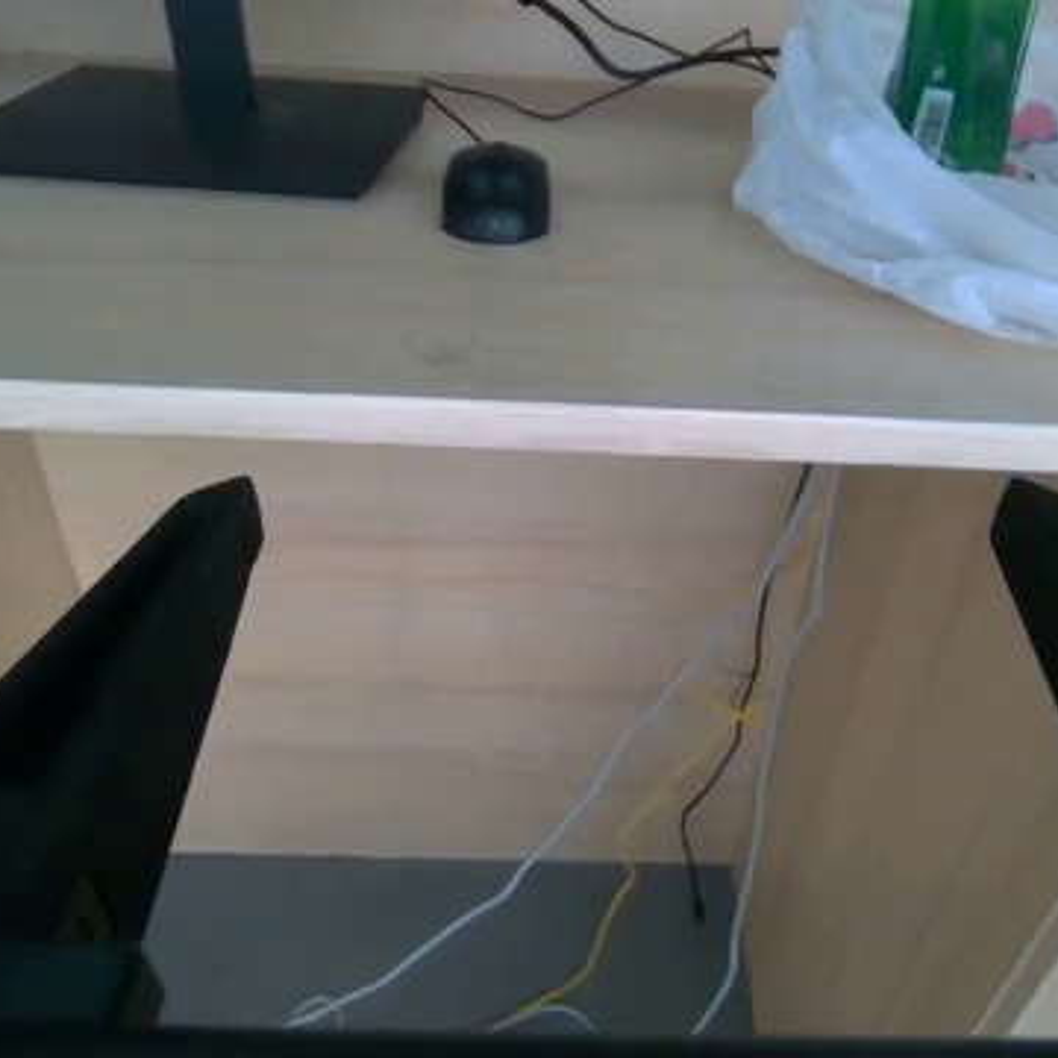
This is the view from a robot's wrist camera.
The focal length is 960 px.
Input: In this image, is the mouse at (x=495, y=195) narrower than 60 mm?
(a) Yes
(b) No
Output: a
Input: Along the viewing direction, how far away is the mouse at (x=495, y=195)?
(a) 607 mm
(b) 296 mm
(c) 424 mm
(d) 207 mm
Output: c
